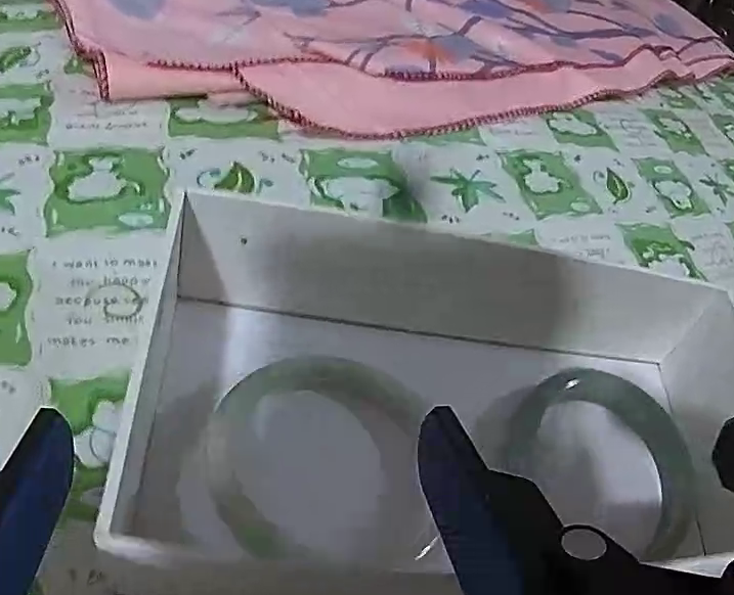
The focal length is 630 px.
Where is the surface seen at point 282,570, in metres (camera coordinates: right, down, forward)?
(-0.014, 0.052, 0.111)

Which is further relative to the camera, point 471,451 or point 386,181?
point 386,181

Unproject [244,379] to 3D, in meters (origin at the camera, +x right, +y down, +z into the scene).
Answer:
(-0.034, 0.023, 0.173)

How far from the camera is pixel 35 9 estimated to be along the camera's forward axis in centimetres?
26.7

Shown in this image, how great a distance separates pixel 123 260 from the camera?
187 mm

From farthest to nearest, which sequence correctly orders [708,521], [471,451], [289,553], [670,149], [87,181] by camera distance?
[670,149], [87,181], [708,521], [289,553], [471,451]

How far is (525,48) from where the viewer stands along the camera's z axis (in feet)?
1.124

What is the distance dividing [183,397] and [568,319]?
0.401ft

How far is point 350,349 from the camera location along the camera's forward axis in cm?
18.9

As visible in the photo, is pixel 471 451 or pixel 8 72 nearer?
pixel 471 451

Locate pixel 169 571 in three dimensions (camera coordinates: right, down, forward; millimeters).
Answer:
(-36, 54, 110)

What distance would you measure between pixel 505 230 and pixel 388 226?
0.094 m

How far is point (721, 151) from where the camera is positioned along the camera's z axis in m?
0.372

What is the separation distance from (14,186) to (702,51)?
520 millimetres

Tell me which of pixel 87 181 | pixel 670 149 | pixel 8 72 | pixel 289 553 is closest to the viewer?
pixel 289 553

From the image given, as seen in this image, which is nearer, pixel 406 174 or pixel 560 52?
pixel 406 174

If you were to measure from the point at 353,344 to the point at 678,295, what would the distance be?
0.362 feet

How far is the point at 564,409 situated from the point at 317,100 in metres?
0.155

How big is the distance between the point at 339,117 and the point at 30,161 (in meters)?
0.125

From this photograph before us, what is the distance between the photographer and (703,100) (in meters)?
0.428

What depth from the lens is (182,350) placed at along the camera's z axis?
0.173 metres

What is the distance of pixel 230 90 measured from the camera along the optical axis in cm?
24.8

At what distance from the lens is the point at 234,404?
168 mm
